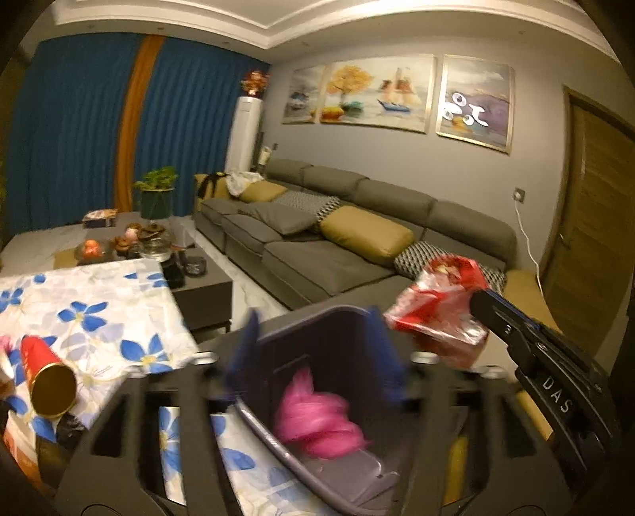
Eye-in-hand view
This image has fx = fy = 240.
Can you see a dark grey trash bin? Answer yes or no.
Answer: yes
distance from the spot at (322, 270) to the spot at (404, 227)? Report lengths in centimetres.
Answer: 65
I'm trying to tell which is farther from the camera, the spot at (137, 294) or the dark coffee table.
Answer: dark coffee table
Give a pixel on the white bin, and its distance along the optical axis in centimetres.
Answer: no white bin in view
Give a pixel on the grey sofa, and its distance along the optical axis in centimetres.
Answer: (324, 264), 128 centimeters
